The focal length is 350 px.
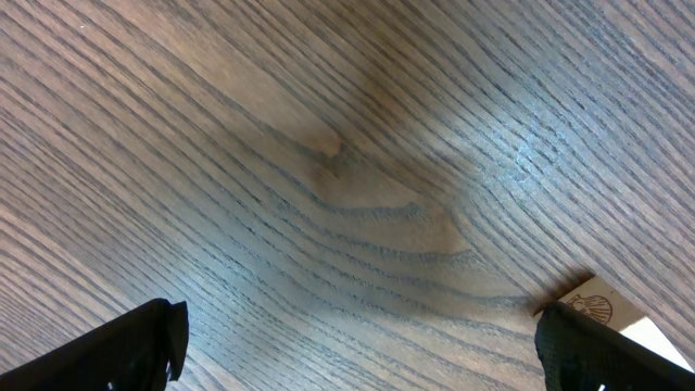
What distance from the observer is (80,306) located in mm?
168

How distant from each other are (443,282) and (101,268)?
155 mm

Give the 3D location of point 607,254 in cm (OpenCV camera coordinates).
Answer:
(10.4, 2.3, 14.0)

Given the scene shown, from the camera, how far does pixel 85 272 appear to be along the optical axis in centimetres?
16.3

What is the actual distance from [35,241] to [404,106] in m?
0.178

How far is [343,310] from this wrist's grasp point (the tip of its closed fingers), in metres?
0.063

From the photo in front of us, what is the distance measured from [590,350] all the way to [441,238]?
74 mm

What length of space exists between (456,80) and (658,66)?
0.070m

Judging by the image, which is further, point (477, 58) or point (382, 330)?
point (382, 330)

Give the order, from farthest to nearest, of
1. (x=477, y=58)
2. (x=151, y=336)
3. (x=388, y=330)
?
(x=388, y=330) → (x=477, y=58) → (x=151, y=336)

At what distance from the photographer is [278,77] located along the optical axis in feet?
0.445

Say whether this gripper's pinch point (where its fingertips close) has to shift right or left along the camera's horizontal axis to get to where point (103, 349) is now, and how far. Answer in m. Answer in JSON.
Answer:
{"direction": "left", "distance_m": 0.047}

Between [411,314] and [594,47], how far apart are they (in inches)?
4.88

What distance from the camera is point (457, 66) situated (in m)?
0.129

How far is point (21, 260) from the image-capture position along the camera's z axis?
0.165m

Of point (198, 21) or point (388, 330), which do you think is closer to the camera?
point (198, 21)

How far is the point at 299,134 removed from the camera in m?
0.140

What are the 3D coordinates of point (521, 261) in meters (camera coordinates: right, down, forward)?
(0.071, 0.026, 0.144)

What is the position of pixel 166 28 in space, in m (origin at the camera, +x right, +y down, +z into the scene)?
(-0.070, -0.065, 0.135)

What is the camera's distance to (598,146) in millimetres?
131

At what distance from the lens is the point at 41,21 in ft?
0.454

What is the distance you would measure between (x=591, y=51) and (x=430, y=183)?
73 mm

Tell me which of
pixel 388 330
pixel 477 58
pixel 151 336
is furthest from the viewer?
pixel 388 330

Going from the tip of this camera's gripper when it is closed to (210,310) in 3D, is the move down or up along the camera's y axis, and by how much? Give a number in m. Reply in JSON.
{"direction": "down", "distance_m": 0.019}

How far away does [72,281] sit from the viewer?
0.165 m

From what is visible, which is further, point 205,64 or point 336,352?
point 336,352

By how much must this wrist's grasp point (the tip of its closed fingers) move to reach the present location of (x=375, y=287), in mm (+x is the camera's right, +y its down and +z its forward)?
(12, 5, 57)
